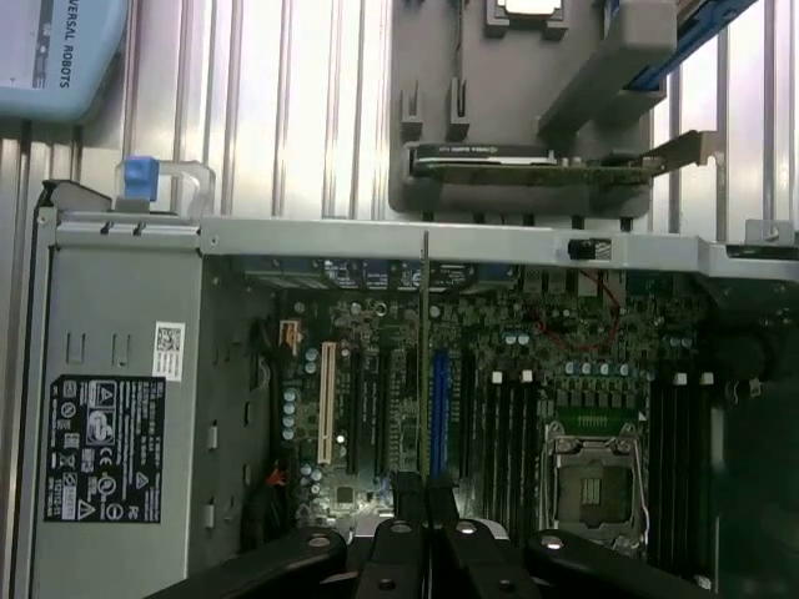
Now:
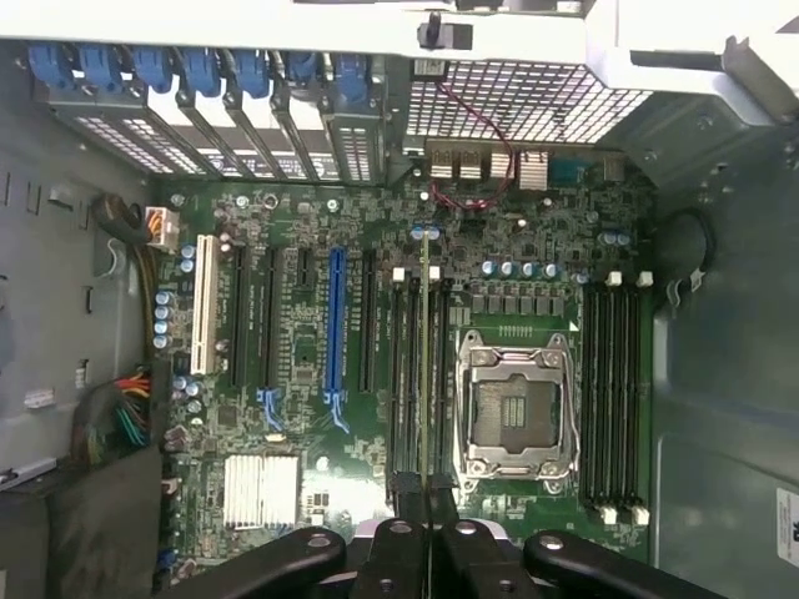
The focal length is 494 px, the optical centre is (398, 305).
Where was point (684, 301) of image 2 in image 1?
[741, 399]
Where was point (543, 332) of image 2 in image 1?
[616, 421]
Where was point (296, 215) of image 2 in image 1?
[403, 320]
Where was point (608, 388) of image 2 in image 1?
[672, 471]
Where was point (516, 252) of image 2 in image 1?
[592, 352]
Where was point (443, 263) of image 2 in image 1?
[531, 364]
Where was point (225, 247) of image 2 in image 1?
[344, 352]
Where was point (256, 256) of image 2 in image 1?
[368, 357]
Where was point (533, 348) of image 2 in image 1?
[608, 437]
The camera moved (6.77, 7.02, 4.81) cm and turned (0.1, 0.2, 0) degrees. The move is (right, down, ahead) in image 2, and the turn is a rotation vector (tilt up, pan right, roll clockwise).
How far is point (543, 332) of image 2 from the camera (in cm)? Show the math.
Same point in image 1: (616, 421)
Lens distortion: small
Corrected for the turn = (616, 421) rotated by (-0.1, -0.2, 0) degrees = (614, 422)
Disparity in y = 422 − 332 = 90 px
Pixels from centre = 422 − 305 = 117 px
Depth = (focal length × move down − pixels from centre × move ahead) ÷ disparity = (494 × 7.02 − 117 × 4.81) ÷ 90 = (3467.88 − 562.77) ÷ 90 = 2905.11 ÷ 90 = 32.3 cm
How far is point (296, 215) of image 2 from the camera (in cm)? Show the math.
Same point in image 1: (403, 320)
Lens distortion: small
Corrected for the turn = (403, 320) rotated by (-0.1, -0.2, 0) degrees = (401, 321)
Disparity in y = 321 − 215 = 106 px
Pixels from centre = 321 − 305 = 16 px
Depth = (focal length × move down − pixels from centre × move ahead) ÷ disparity = (494 × 7.02 − 16 × 4.81) ÷ 106 = (3467.88 − 76.96) ÷ 106 = 3390.92 ÷ 106 = 32.0 cm
